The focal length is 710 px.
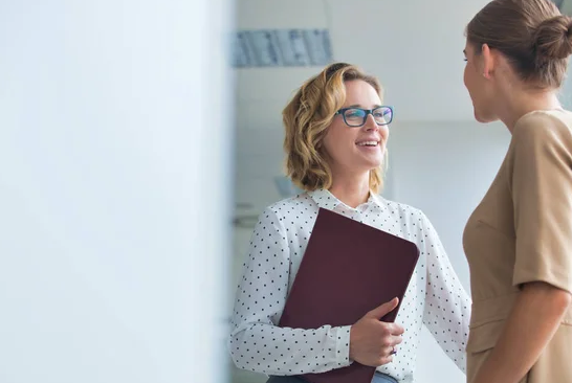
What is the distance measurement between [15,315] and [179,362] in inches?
43.3

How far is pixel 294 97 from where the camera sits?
1734 millimetres

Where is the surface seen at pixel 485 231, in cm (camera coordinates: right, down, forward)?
(32, 6, 115)

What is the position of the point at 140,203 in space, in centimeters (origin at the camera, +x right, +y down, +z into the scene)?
(-38, 3, 186)

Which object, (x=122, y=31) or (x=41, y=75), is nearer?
(x=41, y=75)

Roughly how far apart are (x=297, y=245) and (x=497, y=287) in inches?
19.8

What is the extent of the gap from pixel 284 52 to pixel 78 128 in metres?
2.74

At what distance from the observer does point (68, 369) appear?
1.38m

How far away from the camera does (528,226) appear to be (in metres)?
1.04

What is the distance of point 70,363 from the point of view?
1385 mm

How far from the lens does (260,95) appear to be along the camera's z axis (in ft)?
13.7

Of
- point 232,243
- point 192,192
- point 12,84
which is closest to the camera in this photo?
point 12,84

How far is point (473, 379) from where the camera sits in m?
1.16

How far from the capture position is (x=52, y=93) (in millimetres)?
1309

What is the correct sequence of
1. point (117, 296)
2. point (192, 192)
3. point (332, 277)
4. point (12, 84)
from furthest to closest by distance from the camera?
point (192, 192)
point (117, 296)
point (332, 277)
point (12, 84)

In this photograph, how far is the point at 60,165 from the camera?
1353 mm

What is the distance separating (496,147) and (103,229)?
2907mm

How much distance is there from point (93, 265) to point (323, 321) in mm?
503

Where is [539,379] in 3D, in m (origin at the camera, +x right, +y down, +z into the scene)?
(0.37, 0.28, 1.05)

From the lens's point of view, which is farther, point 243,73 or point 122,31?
point 243,73

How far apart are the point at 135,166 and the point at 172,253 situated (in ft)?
1.35

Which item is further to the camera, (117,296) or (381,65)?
(381,65)

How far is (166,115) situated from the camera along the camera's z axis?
82.0 inches
